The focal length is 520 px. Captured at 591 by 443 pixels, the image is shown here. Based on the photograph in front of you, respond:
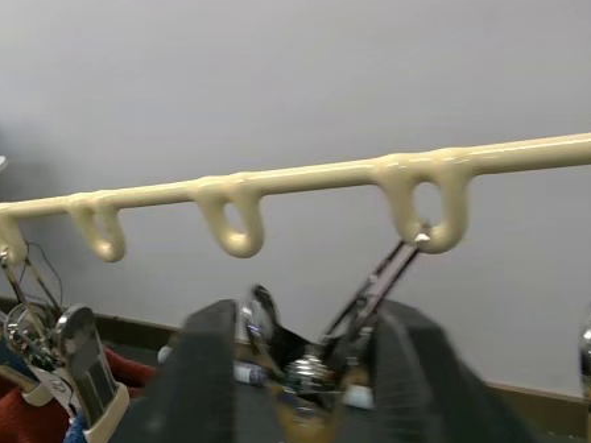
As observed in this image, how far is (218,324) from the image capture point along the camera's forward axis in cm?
8.8

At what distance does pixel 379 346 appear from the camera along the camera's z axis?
9.1 centimetres

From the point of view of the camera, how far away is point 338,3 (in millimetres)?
757

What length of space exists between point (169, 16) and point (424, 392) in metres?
0.868

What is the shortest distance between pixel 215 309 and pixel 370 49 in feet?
2.429

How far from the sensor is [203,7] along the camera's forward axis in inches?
32.00

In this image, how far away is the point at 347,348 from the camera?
0.102 meters

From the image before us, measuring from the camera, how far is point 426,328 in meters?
0.087

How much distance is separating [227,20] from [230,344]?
80.8 cm

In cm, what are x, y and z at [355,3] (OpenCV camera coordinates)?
(8.2, -30.3, 75.0)

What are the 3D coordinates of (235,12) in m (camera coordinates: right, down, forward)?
(-0.092, -0.317, 0.803)

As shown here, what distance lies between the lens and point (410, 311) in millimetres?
93

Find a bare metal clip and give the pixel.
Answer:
[309, 397]

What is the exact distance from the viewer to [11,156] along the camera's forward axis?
3.610 feet
